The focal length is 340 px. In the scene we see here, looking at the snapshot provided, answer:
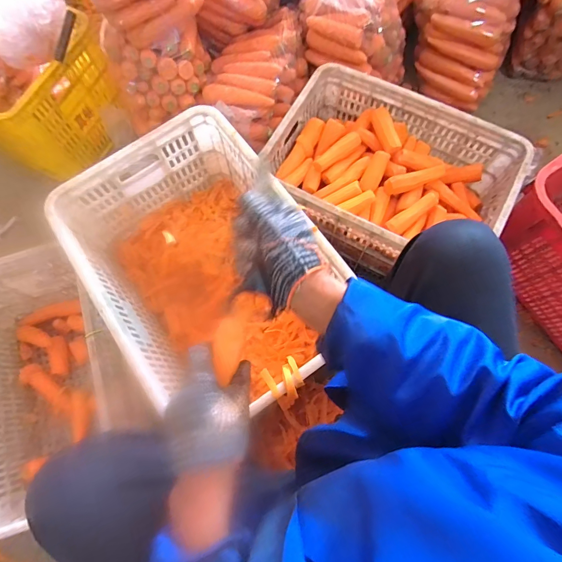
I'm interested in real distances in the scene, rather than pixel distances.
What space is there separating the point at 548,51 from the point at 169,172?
1.232 m

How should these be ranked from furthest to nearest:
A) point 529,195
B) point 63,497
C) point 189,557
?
point 529,195 > point 63,497 > point 189,557

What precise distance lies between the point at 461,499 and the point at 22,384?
3.465ft

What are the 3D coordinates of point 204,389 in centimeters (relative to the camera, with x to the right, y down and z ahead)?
(-7.6, 10.9, 33.1)

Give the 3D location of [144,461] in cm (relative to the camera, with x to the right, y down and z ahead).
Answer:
(-17.4, 22.9, 41.6)

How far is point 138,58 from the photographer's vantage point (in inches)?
36.83

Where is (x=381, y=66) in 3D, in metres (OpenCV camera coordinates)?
(0.288, -0.613, 1.018)

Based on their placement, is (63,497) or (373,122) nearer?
(63,497)

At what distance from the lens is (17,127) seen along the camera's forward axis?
2.827 ft

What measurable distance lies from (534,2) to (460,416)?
4.466 ft

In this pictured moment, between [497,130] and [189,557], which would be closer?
[189,557]

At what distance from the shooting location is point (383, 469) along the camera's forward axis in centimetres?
26.7

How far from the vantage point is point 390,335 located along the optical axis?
328 mm

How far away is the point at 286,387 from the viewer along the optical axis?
57.9 cm

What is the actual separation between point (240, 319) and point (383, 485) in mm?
207

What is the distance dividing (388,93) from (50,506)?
1.022 meters

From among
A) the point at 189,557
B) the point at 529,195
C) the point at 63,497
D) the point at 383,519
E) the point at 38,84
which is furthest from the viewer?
the point at 38,84

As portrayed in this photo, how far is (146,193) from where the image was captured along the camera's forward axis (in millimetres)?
874

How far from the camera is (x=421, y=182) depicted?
34.01 inches

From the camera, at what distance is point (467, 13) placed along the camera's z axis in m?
1.007

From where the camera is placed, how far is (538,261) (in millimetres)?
817

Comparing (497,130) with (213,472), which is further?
(497,130)

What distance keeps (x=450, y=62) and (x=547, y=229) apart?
68.7 centimetres
